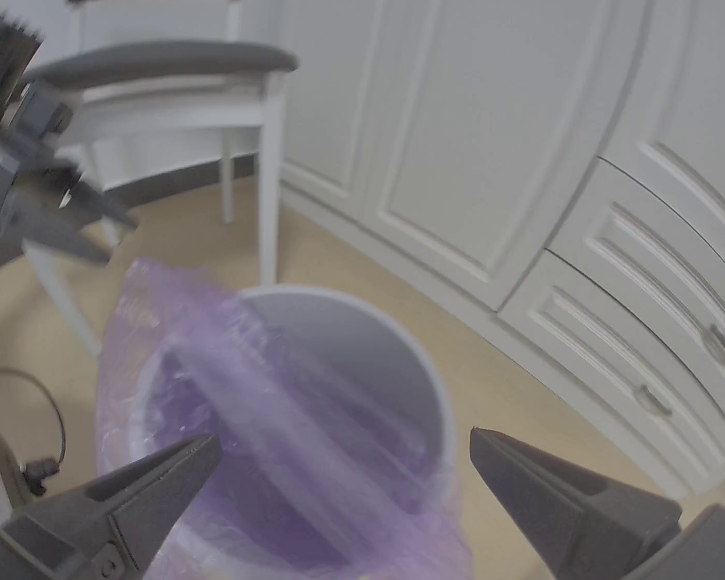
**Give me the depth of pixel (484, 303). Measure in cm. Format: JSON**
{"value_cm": 57.5}

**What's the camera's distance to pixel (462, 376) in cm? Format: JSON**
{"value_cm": 51.9}

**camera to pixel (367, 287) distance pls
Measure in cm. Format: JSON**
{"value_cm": 65.3}

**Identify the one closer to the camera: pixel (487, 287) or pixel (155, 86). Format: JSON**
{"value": "pixel (155, 86)"}

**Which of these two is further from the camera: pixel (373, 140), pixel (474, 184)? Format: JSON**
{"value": "pixel (373, 140)"}

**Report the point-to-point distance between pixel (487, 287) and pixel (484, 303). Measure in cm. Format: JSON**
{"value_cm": 4.2}

